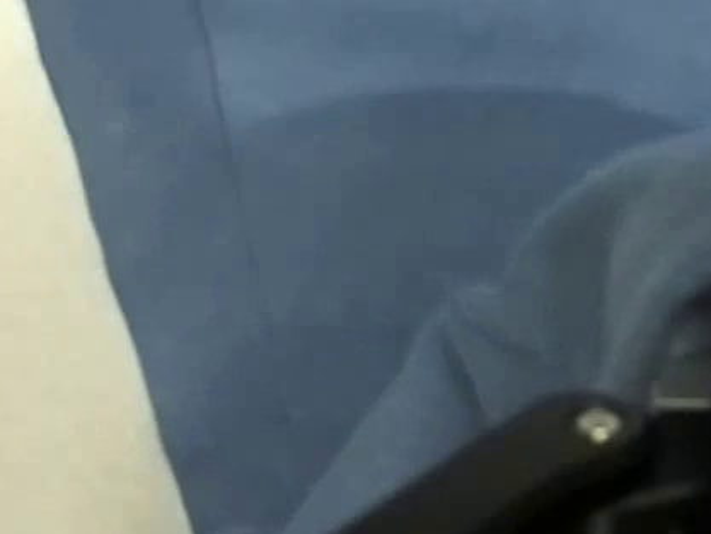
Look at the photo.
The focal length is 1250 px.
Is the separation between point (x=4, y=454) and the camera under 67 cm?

yep

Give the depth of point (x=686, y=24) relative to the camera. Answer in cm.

Point (x=686, y=24) sits about 28.1 cm away.

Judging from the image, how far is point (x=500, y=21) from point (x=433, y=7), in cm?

roughly 1.6 cm

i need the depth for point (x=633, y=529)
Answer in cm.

11.9 cm from the camera.

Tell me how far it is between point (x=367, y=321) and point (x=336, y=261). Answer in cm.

approx 1.6 cm

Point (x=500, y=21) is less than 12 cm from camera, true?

nope

